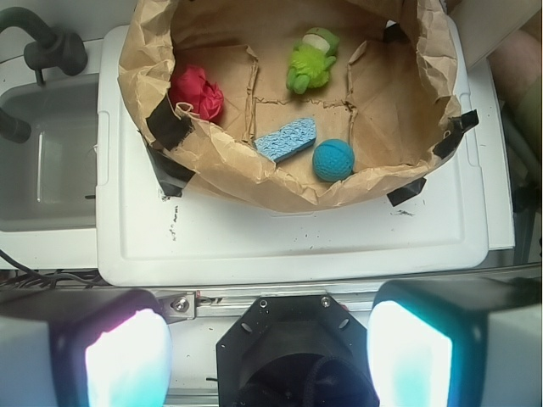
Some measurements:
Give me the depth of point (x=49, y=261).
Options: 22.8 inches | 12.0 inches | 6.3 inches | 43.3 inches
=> 12.0 inches
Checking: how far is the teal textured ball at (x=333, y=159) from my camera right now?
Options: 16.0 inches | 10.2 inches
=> 10.2 inches
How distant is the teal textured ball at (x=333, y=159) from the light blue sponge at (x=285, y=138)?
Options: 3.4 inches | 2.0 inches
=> 2.0 inches
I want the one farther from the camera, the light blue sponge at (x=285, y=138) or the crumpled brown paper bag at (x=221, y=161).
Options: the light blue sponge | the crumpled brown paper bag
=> the light blue sponge
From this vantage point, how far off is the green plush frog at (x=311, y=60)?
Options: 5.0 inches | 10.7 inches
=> 10.7 inches
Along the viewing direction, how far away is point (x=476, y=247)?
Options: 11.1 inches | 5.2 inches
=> 11.1 inches
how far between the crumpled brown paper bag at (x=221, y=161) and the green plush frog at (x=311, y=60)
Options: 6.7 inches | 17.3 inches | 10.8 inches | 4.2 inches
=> 6.7 inches
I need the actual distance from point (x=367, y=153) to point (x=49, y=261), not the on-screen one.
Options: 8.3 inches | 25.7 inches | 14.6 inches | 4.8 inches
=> 14.6 inches
